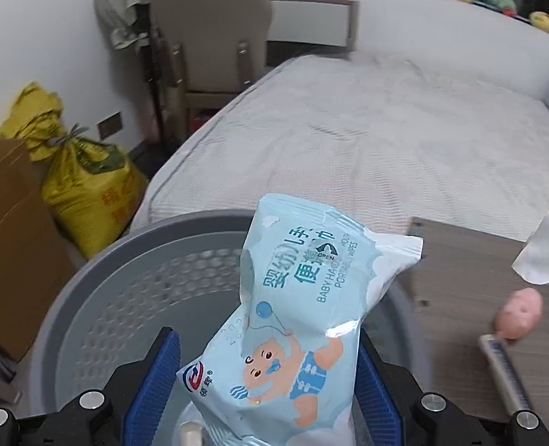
<question>Camera-to-grey perforated plastic basket at (107, 298) range?</question>
<answer>26 cm</answer>
<question>How far back from the lens is the pale-blue wipes packet at (297, 348)?</question>
<answer>10 cm</answer>
<question>how far away is the spot at (69, 8) from the camera in this shot</question>
<answer>99 cm</answer>
